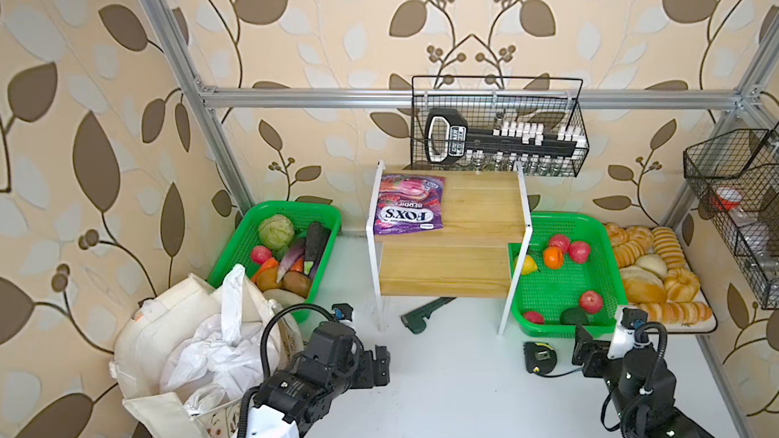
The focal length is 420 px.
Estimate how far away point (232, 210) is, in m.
1.131
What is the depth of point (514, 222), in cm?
79.4
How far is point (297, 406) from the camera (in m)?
0.536
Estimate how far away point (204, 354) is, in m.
0.730
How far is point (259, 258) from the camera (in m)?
1.116
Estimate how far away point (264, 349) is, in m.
0.668
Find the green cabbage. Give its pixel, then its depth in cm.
(275, 231), 112.5 cm
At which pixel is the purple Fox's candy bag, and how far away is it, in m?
(400, 207), 0.780 m
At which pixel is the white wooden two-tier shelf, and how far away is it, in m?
(429, 233), 0.764 m
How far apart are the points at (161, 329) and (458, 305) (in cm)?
63.7
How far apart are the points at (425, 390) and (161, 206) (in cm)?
70.3
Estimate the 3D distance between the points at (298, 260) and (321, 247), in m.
0.067
